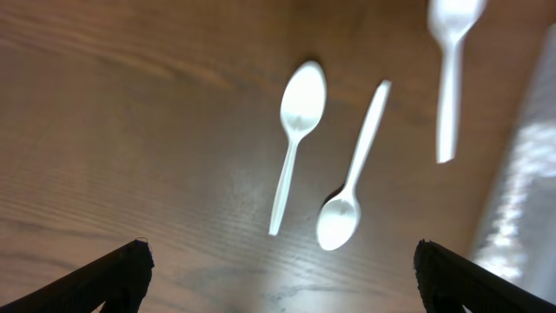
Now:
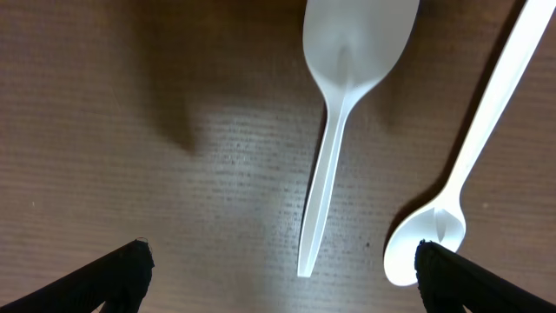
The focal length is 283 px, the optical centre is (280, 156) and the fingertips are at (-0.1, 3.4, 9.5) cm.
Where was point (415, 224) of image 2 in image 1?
[331, 207]
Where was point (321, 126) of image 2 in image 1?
[286, 149]
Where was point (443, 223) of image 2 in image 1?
[345, 208]
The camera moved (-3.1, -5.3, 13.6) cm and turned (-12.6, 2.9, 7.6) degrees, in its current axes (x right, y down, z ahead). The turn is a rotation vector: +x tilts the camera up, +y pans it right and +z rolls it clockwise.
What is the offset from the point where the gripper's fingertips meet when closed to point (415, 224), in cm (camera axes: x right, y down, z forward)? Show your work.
Same point in image 1: (331, 207)
Lens distortion: small
Without the rotation = (331, 207) rotated by (12.6, -2.9, -7.6) degrees = (318, 138)
Disparity in x = 318 - 415 = -97 px
Pixels from centre = 318 - 280 = 38 px
Depth = (focal length * move right - pixels from centre * move ahead) / disparity = (283 * (-3.1) - 38 * 13.6) / (-97) = (-877.3 - 516.8) / (-97) = -1394.1 / (-97) = 14.4 cm
Right of the camera = (x - centre x) * depth / focal length = (415 - 280) * 14.4 / 283 = 6.9 cm
Down from the camera = (y - centre y) * depth / focal length = (224 - 156) * 14.4 / 283 = 3.5 cm
Offset = (right, down, depth) - fingertips = (6.9, 3.5, 14.4) - (-0.1, 3.4, 9.5) = (7.0, 0.1, 4.9) cm
Between the fingers? no
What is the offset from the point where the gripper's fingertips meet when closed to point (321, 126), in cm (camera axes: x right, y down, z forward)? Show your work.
Same point in image 1: (286, 149)
Lens distortion: small
Without the rotation = (286, 149) rotated by (12.6, -2.9, -7.6) degrees = (266, 86)
Disparity in x = 266 - 321 = -55 px
Pixels from centre = 266 - 280 = -14 px
Depth = (focal length * move right - pixels from centre * move ahead) / disparity = (283 * (-3.1) - (-14) * 13.6) / (-55) = (-877.3 - (-190.4)) / (-55) = -686.9 / (-55) = 12.5 cm
Right of the camera = (x - centre x) * depth / focal length = (321 - 280) * 12.5 / 283 = 1.8 cm
Down from the camera = (y - centre y) * depth / focal length = (126 - 156) * 12.5 / 283 = -1.3 cm
Offset = (right, down, depth) - fingertips = (1.8, -1.3, 12.5) - (-0.1, 3.4, 9.5) = (1.9, -4.7, 3.0) cm
Between the fingers? no
